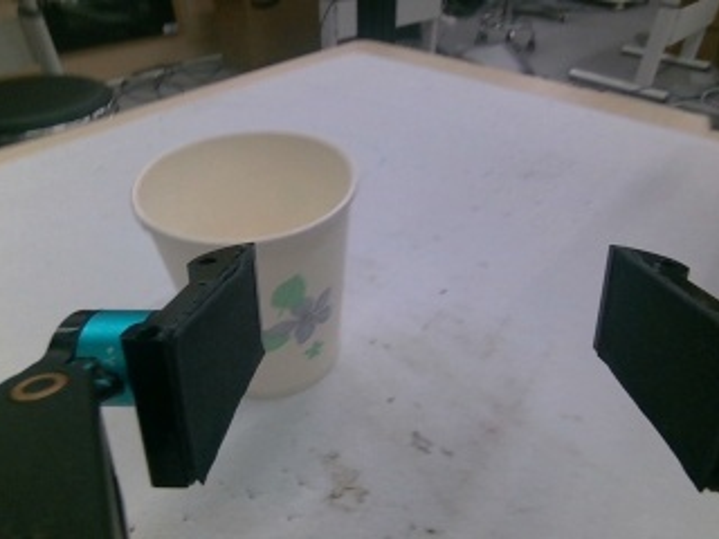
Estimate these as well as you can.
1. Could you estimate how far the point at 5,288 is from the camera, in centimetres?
23.9cm.
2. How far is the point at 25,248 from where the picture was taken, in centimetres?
26.3cm.
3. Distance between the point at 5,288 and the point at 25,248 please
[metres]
0.033m.
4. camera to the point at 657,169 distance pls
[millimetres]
340mm.
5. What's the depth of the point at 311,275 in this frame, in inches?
6.0in.
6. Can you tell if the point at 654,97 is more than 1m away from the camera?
Yep.
